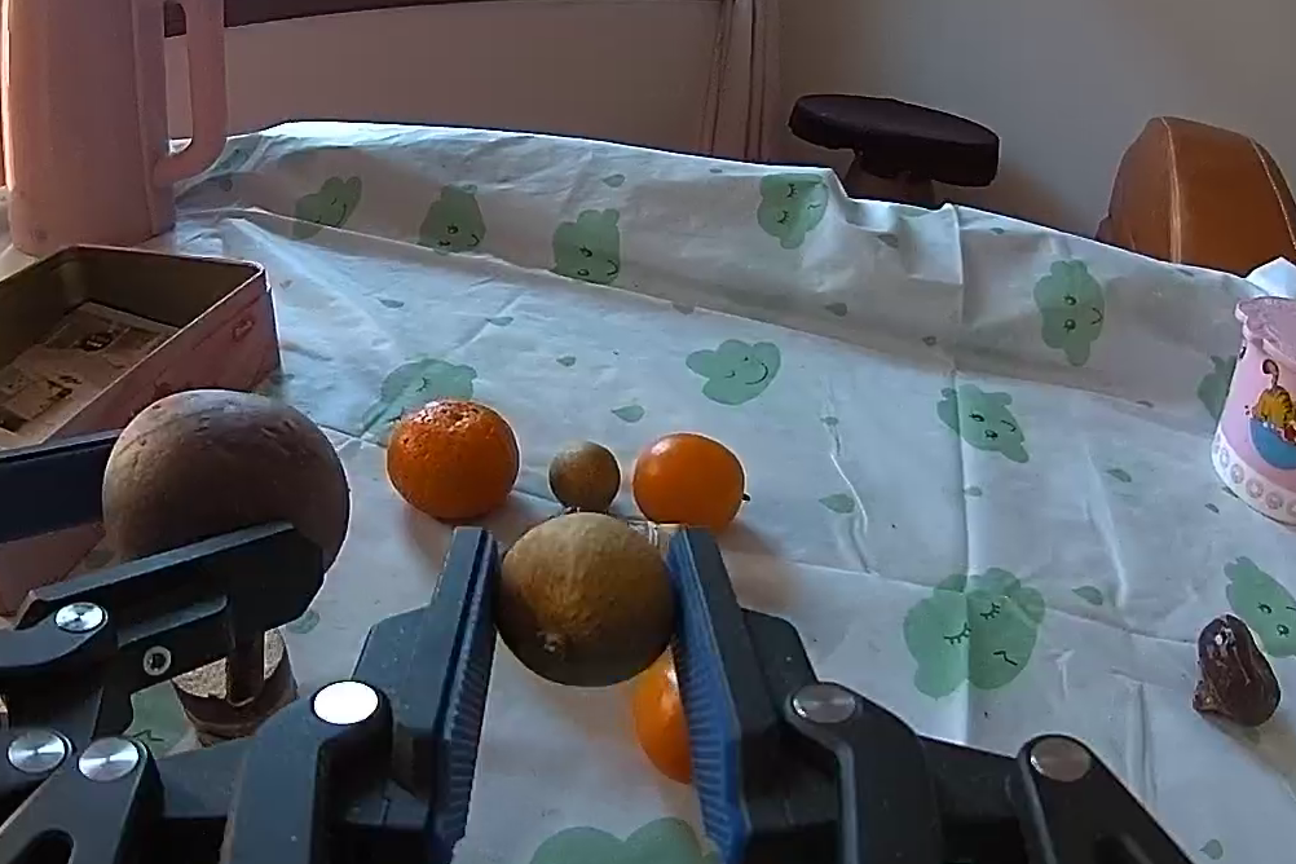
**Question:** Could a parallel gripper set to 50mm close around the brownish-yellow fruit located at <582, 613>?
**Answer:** Yes

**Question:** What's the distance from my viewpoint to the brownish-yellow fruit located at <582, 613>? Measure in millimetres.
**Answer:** Around 102mm

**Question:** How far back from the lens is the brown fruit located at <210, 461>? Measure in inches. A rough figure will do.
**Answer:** Around 5in

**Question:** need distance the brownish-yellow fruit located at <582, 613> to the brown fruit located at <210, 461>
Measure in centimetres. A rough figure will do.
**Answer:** Around 7cm

